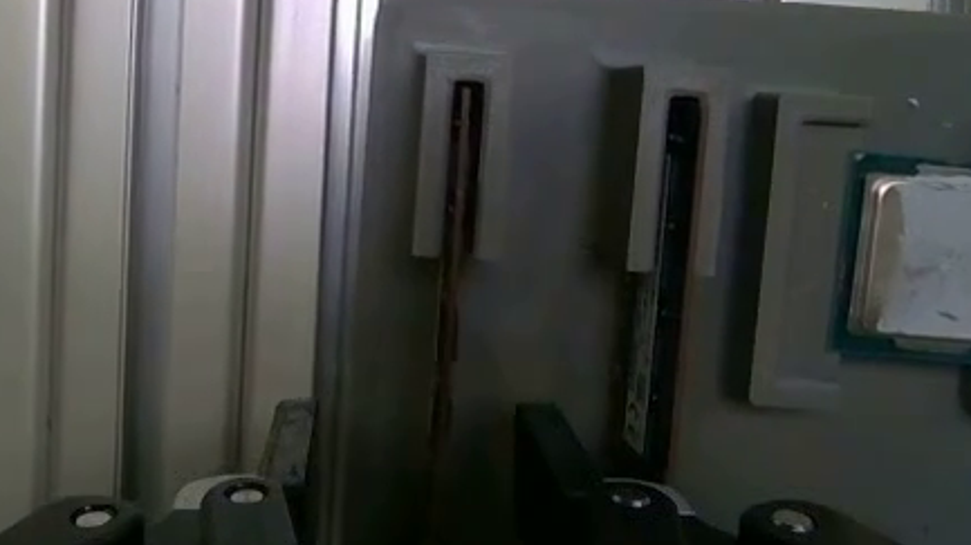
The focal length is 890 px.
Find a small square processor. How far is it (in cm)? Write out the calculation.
Pixel: (940, 236)
Edge pixels: (935, 359), (952, 167)
Size in the image = √((952 − 935)² + (359 − 167)²) = 193 px
True size ≈ 3.5 cm
Depth = focal length × true size ÷ size in the image = 890 × 3.5 ÷ 193 = 16.1 cm
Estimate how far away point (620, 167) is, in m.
0.163
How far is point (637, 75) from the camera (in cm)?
15.6
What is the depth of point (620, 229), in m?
0.164
